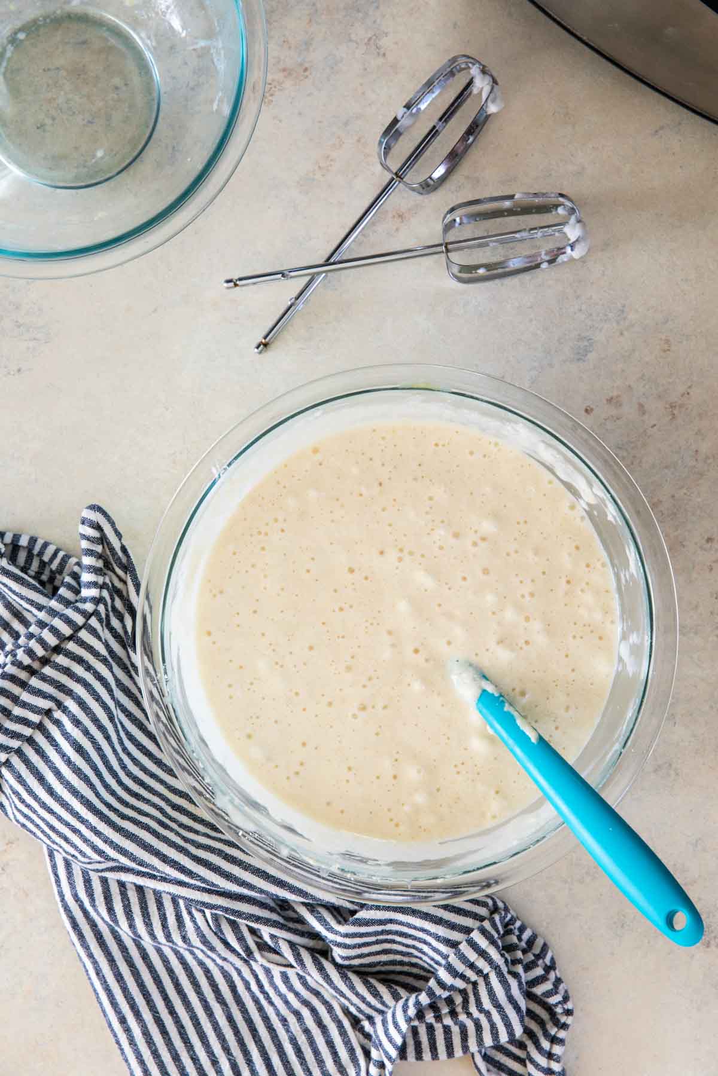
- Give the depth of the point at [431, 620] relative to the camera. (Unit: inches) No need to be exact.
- Its depth is about 28in.
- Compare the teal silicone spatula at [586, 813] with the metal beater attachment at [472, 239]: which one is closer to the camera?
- the teal silicone spatula
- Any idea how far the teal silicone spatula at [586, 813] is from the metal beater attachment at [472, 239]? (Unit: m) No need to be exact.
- Looks like 0.31m.
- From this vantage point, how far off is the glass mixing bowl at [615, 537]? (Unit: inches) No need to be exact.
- The glass mixing bowl at [615, 537] sits about 29in away.
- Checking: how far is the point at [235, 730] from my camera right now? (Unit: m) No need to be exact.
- It's roughly 0.73m from the lens.
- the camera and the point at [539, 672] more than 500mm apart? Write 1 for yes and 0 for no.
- 1
